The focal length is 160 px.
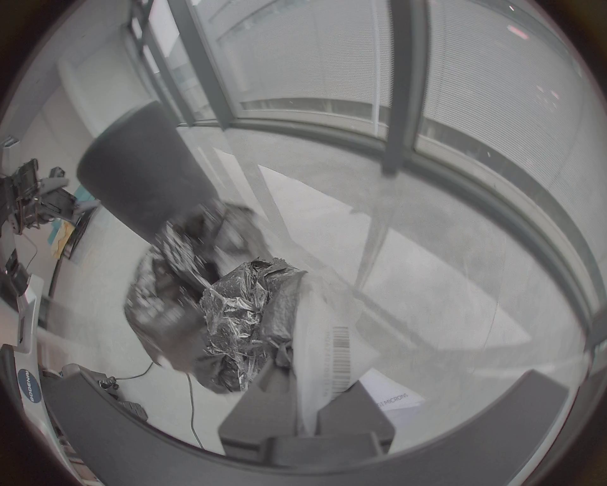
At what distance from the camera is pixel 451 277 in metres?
0.313

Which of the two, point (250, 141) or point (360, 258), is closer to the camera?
point (360, 258)

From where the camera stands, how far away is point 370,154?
0.593 meters

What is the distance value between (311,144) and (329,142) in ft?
0.306

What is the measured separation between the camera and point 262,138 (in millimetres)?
896

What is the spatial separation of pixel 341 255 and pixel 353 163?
41.0cm

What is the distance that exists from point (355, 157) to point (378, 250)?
0.435 meters

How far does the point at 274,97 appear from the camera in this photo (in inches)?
30.92

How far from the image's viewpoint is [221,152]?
91.6 cm

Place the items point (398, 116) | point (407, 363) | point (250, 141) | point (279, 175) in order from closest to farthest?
point (407, 363) → point (398, 116) → point (279, 175) → point (250, 141)

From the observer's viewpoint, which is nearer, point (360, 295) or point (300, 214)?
point (360, 295)

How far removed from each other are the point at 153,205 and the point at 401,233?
0.676 metres

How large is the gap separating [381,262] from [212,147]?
1327 millimetres

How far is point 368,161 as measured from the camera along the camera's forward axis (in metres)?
0.589

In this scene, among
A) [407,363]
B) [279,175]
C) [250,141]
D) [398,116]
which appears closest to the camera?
[407,363]

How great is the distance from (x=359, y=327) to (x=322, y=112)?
92.3 centimetres

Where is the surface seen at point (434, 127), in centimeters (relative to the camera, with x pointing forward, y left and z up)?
(43.2, -50.1, 44.0)

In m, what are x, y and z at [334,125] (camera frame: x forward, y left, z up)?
(0.700, -0.154, 0.586)

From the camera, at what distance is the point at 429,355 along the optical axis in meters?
0.248

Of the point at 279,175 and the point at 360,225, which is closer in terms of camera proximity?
the point at 360,225

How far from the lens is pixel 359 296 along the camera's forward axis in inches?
13.71

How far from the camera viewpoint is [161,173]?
32.4cm

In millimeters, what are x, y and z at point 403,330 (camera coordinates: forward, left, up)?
(290, -212, -184)
